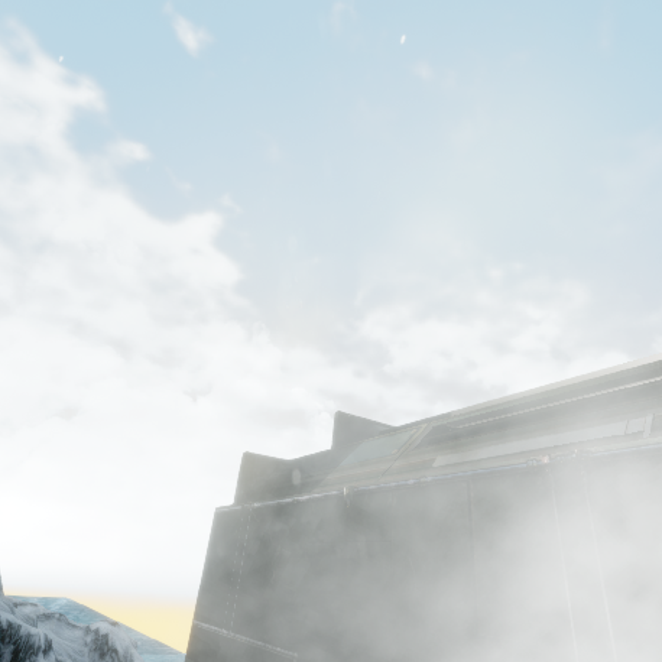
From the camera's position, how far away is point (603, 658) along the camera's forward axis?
2.56 metres

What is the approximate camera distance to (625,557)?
2.59 meters

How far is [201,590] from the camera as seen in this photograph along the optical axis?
7.12m

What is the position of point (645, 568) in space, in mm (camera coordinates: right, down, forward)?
(1694, 1270, 2496)

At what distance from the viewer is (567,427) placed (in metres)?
3.72

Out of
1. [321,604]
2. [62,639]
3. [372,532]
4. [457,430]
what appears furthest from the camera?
[62,639]

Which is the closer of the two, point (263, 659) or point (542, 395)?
point (542, 395)

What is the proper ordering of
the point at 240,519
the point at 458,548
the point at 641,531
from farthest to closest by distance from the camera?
the point at 240,519, the point at 458,548, the point at 641,531

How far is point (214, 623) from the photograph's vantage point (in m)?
6.45

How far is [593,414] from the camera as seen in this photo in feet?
12.0

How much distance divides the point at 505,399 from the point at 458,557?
14.1 feet

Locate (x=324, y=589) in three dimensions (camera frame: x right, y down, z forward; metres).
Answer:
(-0.04, 2.50, 4.75)

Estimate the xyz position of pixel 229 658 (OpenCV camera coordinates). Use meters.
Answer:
(-1.16, 3.83, 5.86)

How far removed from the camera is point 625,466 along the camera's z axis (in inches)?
107

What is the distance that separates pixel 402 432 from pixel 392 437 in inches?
6.6

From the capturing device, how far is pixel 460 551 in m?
3.53

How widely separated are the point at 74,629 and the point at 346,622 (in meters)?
11.0

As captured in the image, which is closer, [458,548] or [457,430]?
[458,548]

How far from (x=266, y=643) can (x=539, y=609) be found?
11.4 feet

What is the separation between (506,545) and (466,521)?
39 cm

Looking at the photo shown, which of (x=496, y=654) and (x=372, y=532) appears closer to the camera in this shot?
(x=496, y=654)

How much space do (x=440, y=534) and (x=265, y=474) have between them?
495 centimetres

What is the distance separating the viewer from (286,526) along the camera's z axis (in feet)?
18.7
